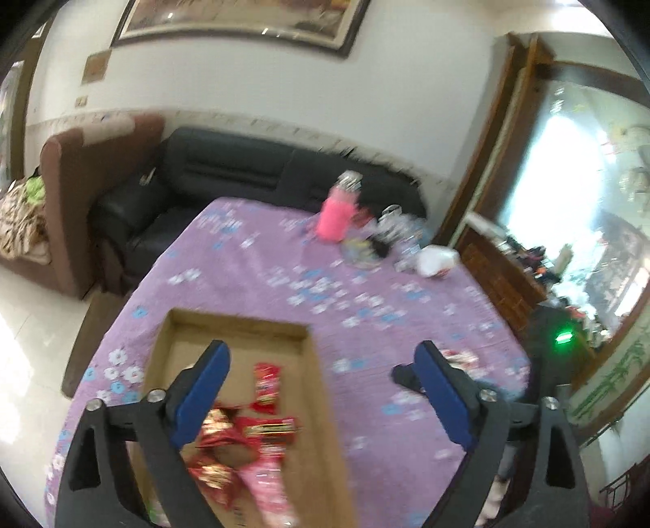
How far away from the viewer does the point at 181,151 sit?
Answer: It's 124.1 centimetres away.
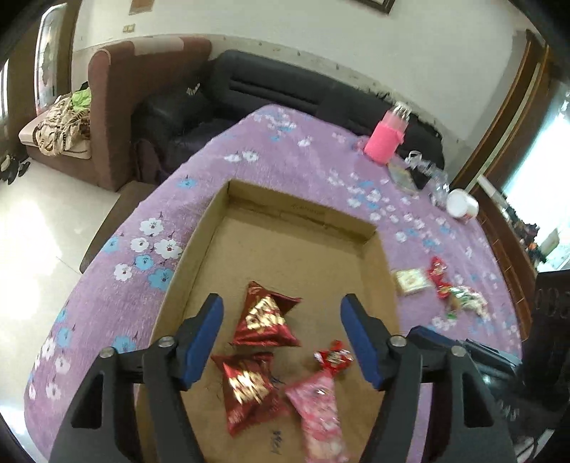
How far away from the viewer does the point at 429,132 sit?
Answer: It's 127.1 centimetres away.
